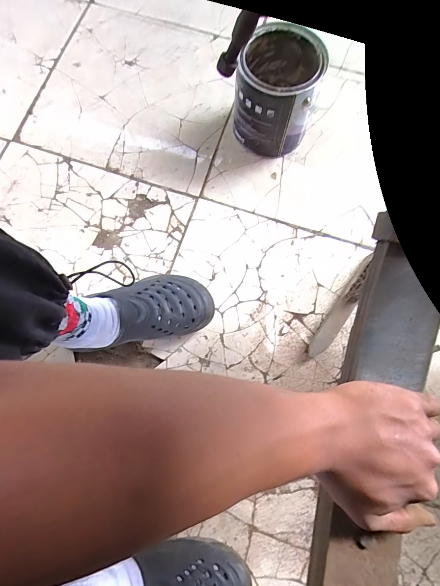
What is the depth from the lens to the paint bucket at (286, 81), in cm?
57.3
